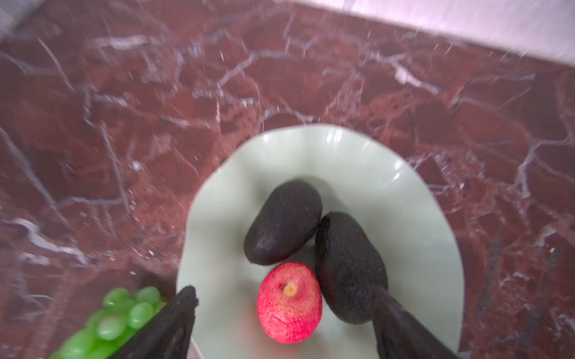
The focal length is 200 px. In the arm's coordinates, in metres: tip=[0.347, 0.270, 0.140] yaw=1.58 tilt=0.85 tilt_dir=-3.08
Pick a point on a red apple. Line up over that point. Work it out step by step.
Red apple: at (289, 302)
Spot straight below the gripper: (283, 283)
Gap right in the picture ≈ 0.005 m
Gap up in the picture ≈ -0.013 m
Picture right, in the arm's axes = (cos(yaw), sin(yaw)) = (cos(1.58), sin(1.58)) = (-0.009, 1.000)
Picture up, in the arm's axes = (-sin(yaw), cos(yaw)) = (-1.000, -0.009)
Move = gap right × picture right + gap up × picture up = 0.005 × (-0.009, 1.000) + (-0.013) × (-1.000, -0.009) = (0.013, 0.005) m
New position = tip + move = (0.347, 0.270) + (0.013, 0.005) = (0.360, 0.275) m
Length of the move = √(0.013² + 0.005²) = 0.014 m
Lined up before the move (within 0.02 m)? 0.014 < 0.02, so yes
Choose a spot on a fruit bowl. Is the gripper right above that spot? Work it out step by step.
Fruit bowl: at (358, 148)
Spot straight below the gripper: (283, 283)
Gap right in the picture ≈ 0.075 m
Gap up in the picture ≈ 0.113 m
Picture right, in the arm's axes = (cos(yaw), sin(yaw)) = (cos(1.58), sin(1.58)) = (-0.009, 1.000)
Picture up, in the arm's axes = (-sin(yaw), cos(yaw)) = (-1.000, -0.009)
Move = gap right × picture right + gap up × picture up = 0.075 × (-0.009, 1.000) + 0.113 × (-1.000, -0.009) = (-0.114, 0.074) m
New position = tip + move = (0.347, 0.270) + (-0.114, 0.074) = (0.233, 0.344) m
Length of the move = √((-0.114)² + 0.074²) = 0.136 m
Lined up (within 0.02 m)? 0.136 ≥ 0.02, so no
